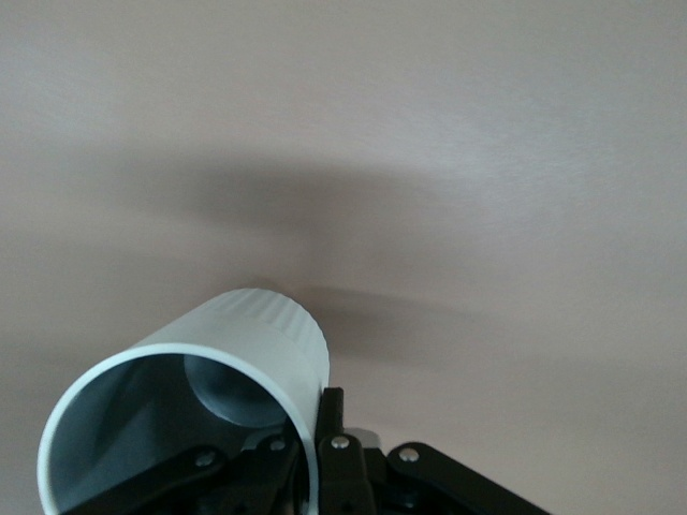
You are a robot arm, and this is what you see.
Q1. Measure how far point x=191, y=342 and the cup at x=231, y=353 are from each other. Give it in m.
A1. 0.012 m

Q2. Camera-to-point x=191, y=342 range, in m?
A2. 0.117 m

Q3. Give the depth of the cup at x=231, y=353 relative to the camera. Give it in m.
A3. 0.117 m

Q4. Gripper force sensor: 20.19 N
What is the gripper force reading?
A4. 20.19 N

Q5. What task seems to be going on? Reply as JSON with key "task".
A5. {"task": "holding or moving a white cup"}

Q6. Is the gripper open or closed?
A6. The gripper is closed on the wall of a white cup.

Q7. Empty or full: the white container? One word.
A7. Empty

